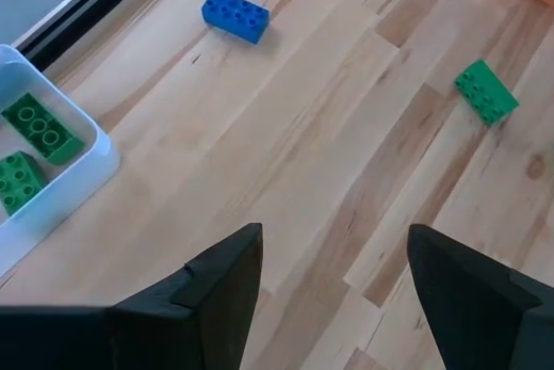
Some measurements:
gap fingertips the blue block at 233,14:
32.7 centimetres
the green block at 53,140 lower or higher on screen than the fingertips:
higher
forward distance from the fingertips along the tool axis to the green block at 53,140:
21.3 centimetres
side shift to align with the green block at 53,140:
24.8 centimetres left
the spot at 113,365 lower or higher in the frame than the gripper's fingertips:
lower
